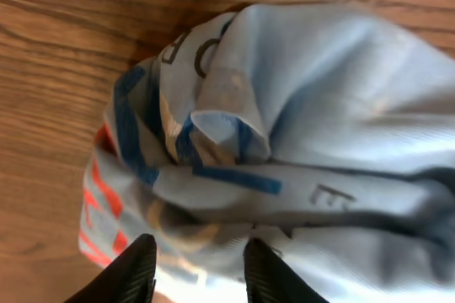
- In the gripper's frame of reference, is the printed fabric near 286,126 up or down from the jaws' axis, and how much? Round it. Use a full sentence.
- The up/down offset of the printed fabric near 286,126 from the tool axis, in gripper coordinates, is 4 cm up.
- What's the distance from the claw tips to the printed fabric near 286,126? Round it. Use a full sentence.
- The gap between the jaw tips and the printed fabric near 286,126 is about 5 cm.
